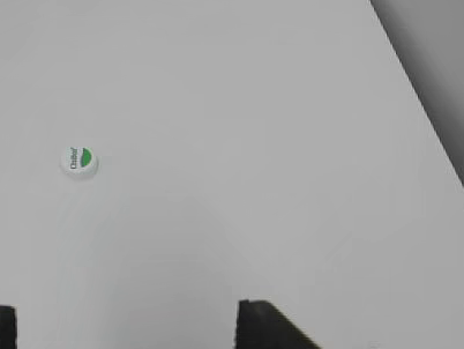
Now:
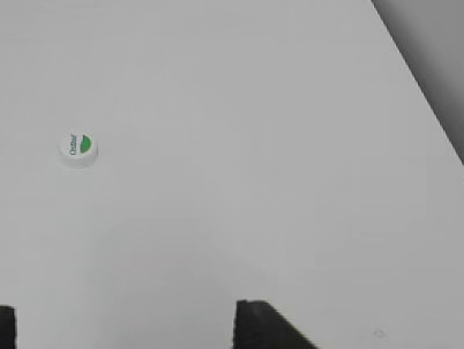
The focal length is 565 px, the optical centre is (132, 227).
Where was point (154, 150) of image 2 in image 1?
[153, 162]
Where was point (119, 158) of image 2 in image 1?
[119, 170]
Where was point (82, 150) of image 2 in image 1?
[83, 164]
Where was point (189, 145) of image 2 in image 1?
[188, 155]
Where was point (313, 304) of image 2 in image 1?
[309, 318]
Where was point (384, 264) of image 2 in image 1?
[380, 276]
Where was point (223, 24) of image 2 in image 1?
[222, 29]
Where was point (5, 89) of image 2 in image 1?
[5, 99]
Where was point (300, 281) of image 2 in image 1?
[297, 295]
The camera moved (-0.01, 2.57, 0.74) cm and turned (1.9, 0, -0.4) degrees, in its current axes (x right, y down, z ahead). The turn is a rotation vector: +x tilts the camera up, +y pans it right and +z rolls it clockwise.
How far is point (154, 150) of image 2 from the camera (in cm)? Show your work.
Match in image 1: (153, 162)
Lens distortion: small
With the camera's turn undone = (153, 162) rotated by (-1.9, 0, 0.4) degrees = (153, 181)
Shift in y = 181 - 150 = 31 px
Pixels from centre = 181 - 227 = -46 px
Depth = (focal length * move down - pixels from centre * move ahead) / shift = (565 * 2.57 - (-46) * 0.74) / 31 = (1452.05 - (-34.04)) / 31 = 1486.09 / 31 = 47.9 cm
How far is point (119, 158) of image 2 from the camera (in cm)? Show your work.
Match in image 1: (119, 170)
Lens distortion: small
With the camera's turn undone = (119, 170) rotated by (-1.9, 0, 0.4) degrees = (119, 189)
Shift in y = 189 - 158 = 31 px
Pixels from centre = 189 - 227 = -38 px
Depth = (focal length * move down - pixels from centre * move ahead) / shift = (565 * 2.57 - (-38) * 0.74) / 31 = (1452.05 - (-28.12)) / 31 = 1480.17 / 31 = 47.7 cm
